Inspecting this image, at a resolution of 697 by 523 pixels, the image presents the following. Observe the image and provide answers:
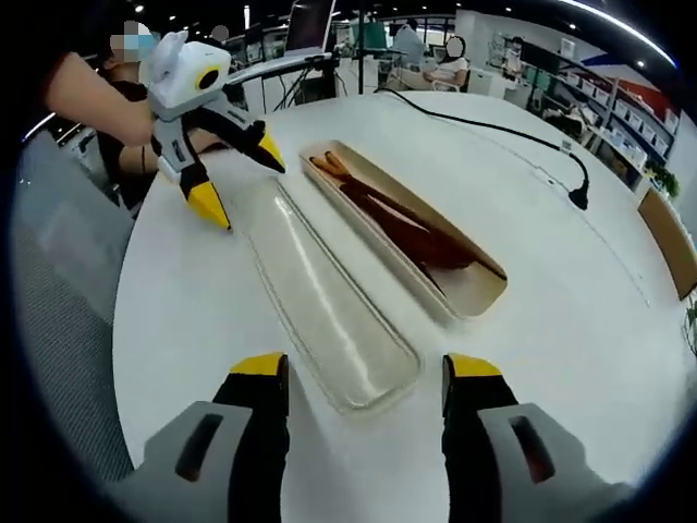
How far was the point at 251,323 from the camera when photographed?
136mm

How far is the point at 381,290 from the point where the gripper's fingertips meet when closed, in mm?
40

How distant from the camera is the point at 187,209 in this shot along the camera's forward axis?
217mm

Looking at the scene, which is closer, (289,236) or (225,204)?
(289,236)

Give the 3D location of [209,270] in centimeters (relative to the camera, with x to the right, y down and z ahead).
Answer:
(-12.6, 1.3, 16.3)

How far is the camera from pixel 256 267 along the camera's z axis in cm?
16.5

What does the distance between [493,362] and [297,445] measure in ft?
0.414

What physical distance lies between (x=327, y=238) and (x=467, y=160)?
0.220 m

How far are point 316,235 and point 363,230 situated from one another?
38 mm

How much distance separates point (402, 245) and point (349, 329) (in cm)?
6.9

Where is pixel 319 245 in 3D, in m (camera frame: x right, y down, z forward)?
(-0.031, -0.007, 0.176)

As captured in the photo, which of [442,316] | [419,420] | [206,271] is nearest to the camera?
[419,420]

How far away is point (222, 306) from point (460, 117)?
1.702ft

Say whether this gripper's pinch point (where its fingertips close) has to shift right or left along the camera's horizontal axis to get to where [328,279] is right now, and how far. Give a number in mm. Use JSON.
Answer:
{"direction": "left", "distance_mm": 33}

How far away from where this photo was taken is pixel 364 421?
0.330 feet

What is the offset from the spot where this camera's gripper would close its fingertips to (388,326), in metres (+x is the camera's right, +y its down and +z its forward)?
(0.006, -0.012, 0.007)

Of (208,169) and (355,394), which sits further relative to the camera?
(208,169)

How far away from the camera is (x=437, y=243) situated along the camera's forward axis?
154mm

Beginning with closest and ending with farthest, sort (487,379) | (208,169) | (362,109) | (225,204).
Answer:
(487,379) < (225,204) < (208,169) < (362,109)

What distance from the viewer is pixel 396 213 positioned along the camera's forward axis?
0.179 meters

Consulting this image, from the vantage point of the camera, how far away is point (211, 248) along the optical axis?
0.178 m

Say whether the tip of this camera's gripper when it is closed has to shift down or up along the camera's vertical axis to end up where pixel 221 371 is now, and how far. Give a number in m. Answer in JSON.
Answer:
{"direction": "down", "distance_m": 0.019}

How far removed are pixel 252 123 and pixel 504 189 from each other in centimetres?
30.0

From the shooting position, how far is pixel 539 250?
6.72 inches

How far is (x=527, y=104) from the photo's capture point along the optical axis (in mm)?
2591

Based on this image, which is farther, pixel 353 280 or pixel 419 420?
pixel 353 280

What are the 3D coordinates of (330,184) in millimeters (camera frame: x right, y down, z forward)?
(-28, -66, 208)
